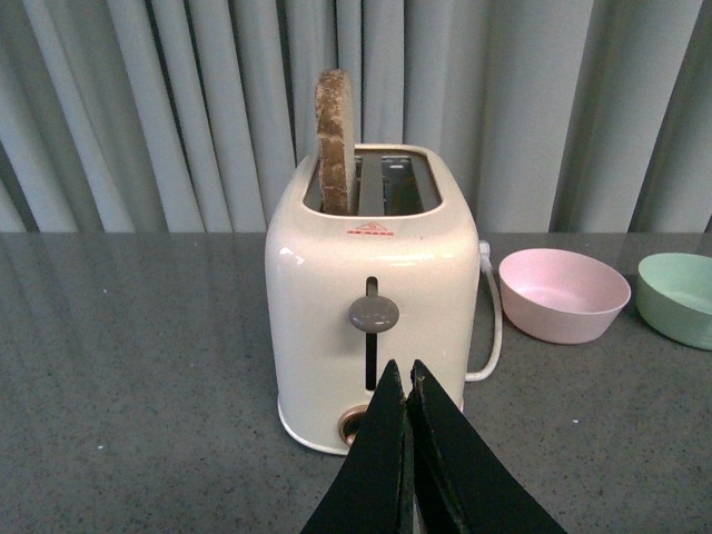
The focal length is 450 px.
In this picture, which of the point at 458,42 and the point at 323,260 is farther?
the point at 458,42

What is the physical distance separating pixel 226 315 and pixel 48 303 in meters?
0.198

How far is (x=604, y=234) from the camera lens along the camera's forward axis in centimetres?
61.1

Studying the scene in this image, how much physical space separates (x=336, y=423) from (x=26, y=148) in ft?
1.840

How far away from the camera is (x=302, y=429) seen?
28.3 cm

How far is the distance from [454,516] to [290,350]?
0.642ft

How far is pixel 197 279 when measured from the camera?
0.508 metres

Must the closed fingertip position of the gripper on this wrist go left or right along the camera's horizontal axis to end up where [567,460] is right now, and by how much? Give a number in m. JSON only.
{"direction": "right", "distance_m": 0.135}

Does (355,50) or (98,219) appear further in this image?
(98,219)

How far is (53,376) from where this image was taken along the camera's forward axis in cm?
37.1

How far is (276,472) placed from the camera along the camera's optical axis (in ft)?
0.955

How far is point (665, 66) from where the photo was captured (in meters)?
0.483

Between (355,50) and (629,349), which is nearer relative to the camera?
(629,349)

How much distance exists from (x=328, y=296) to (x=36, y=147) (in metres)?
0.551

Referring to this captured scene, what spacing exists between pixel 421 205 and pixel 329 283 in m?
0.095

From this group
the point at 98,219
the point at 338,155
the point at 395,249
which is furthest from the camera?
the point at 98,219

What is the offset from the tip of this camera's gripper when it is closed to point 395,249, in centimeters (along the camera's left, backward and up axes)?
(-1.1, -12.1, 3.3)

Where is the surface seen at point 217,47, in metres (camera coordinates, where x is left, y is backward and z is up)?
(0.151, -0.483, 0.248)

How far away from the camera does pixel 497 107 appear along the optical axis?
0.537 m

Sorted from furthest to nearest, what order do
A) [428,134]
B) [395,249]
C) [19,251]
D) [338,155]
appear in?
[19,251], [428,134], [338,155], [395,249]

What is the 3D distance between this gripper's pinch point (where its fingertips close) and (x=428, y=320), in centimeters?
13.6

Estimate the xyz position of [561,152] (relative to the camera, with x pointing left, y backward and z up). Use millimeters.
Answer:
(-254, -545, 149)

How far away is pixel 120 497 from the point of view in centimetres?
27.7

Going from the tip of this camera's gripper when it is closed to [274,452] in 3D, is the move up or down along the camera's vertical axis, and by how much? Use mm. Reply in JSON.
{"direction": "down", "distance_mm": 102}

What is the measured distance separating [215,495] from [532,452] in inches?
8.35

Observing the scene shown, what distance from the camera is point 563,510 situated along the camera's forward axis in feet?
0.879

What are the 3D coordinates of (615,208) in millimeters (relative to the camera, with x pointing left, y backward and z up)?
(-349, -591, 87)
